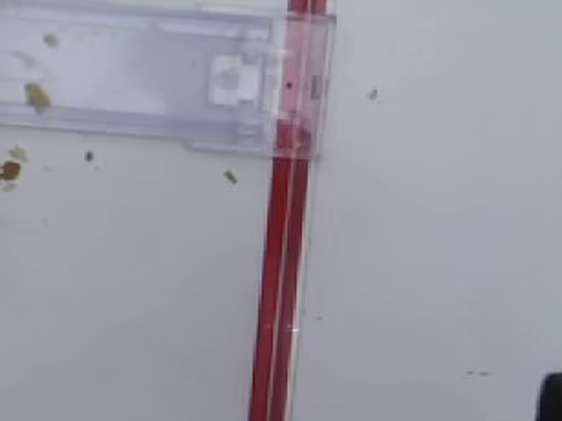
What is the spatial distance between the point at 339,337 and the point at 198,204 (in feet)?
0.18

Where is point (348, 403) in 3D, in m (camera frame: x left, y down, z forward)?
(-0.019, 0.054, 0.254)

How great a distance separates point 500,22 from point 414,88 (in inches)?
1.10

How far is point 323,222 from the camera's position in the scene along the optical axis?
24.5 cm

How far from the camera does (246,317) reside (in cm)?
24.8

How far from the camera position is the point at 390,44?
0.24m

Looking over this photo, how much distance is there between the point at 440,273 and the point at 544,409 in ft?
0.44

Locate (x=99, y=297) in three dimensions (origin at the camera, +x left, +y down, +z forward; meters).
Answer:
(0.050, 0.024, 0.244)

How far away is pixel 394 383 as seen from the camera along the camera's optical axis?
0.835ft

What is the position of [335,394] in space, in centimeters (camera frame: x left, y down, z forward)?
(-1.5, 5.2, 25.4)

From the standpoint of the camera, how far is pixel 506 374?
256mm

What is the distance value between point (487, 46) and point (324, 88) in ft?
0.15

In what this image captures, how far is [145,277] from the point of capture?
244mm

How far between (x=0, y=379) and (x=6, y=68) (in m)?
0.09

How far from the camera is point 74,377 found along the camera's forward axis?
0.25 meters

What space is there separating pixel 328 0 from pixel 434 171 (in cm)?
5.4

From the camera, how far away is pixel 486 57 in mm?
241

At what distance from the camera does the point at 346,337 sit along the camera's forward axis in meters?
0.25

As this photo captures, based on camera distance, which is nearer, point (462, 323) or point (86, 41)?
point (86, 41)
